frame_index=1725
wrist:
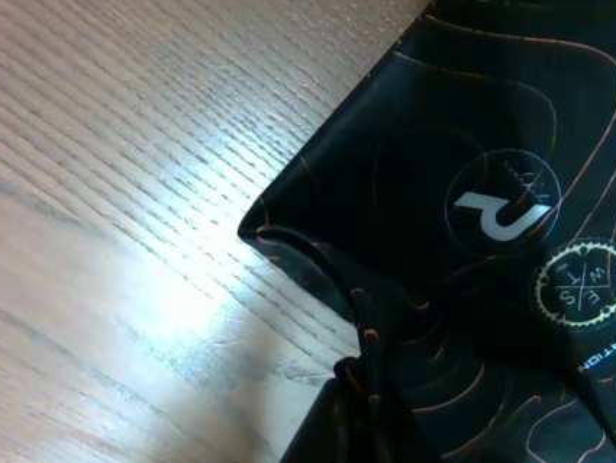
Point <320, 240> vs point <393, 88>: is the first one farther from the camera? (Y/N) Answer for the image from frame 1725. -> Y
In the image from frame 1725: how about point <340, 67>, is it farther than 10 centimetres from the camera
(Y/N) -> Y
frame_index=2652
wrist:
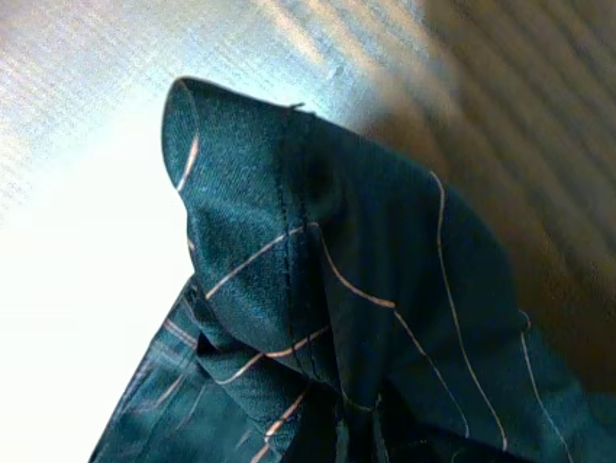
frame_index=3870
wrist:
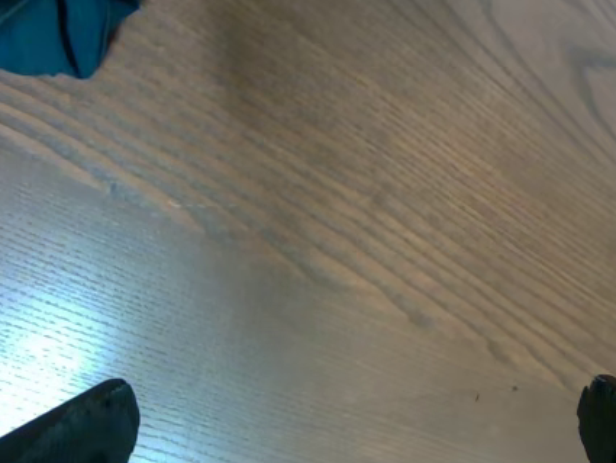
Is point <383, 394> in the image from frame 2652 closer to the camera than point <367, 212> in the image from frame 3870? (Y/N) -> Y
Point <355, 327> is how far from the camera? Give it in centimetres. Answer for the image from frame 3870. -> 34.2
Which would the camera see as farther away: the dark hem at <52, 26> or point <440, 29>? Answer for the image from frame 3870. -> point <440, 29>
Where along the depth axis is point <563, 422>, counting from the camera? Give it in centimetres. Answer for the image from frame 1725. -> 20.1
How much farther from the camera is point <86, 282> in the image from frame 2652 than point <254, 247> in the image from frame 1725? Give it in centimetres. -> 3.8
